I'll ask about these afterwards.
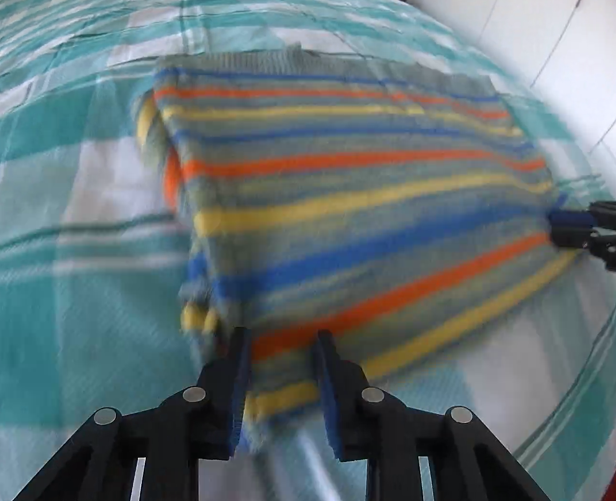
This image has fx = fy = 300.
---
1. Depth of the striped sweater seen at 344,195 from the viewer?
approximately 6.1 inches
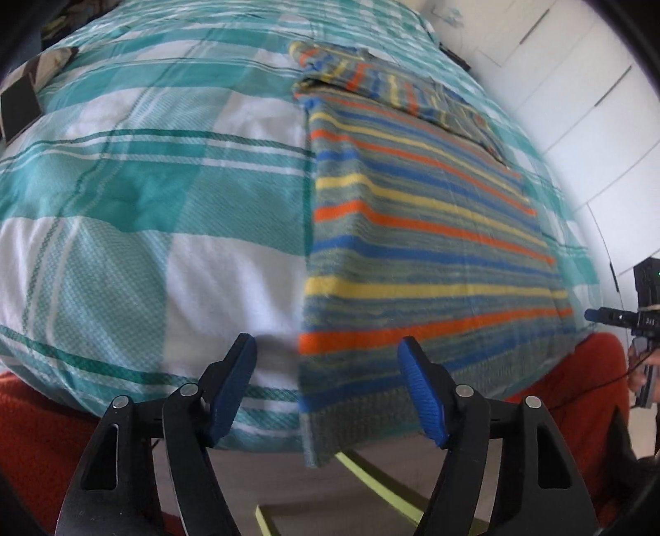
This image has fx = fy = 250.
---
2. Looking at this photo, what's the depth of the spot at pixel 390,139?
approximately 8.8 inches
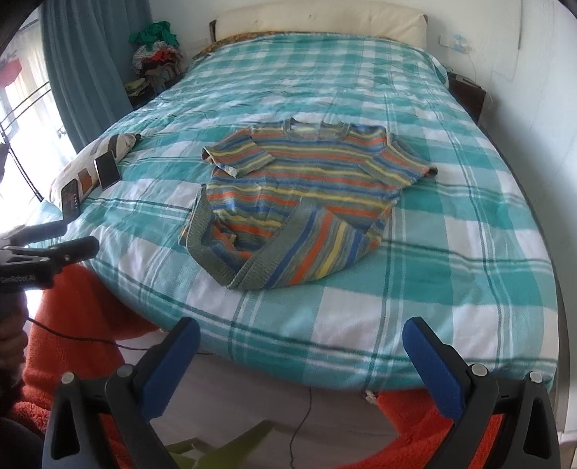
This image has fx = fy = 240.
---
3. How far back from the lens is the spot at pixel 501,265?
approximately 10.6 inches
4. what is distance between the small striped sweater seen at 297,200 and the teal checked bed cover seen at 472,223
approximately 12.6 inches
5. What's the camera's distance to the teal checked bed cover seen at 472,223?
approximately 13.1 inches
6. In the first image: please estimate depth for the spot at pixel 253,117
approximately 6.9 inches
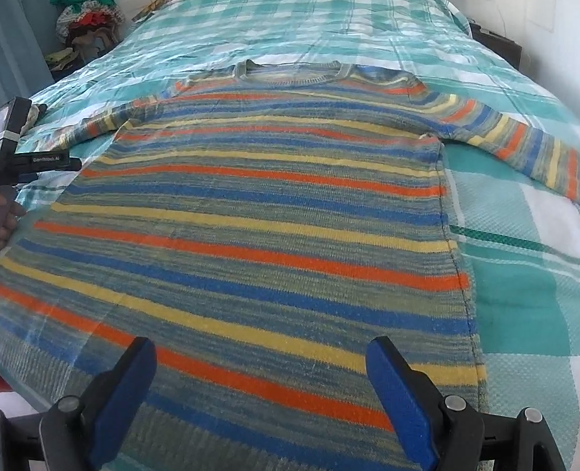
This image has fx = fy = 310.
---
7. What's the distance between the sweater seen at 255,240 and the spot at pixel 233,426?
approximately 4.5 inches
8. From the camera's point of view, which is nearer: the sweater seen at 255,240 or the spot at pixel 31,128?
the sweater seen at 255,240
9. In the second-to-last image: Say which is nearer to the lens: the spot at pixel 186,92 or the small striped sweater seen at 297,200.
the small striped sweater seen at 297,200
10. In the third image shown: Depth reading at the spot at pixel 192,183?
approximately 19.4 inches
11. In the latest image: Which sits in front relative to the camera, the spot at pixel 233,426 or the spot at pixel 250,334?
the spot at pixel 233,426
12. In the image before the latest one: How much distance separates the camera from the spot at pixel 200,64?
approximately 58.1 inches
